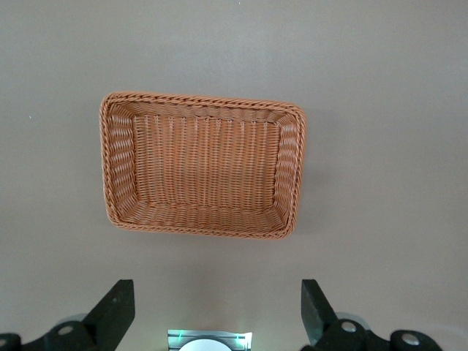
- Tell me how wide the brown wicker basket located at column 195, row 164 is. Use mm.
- Approx. 243 millimetres
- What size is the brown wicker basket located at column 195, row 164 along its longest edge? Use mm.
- Approx. 343 millimetres
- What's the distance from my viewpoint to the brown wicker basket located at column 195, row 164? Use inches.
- Approx. 21.7 inches
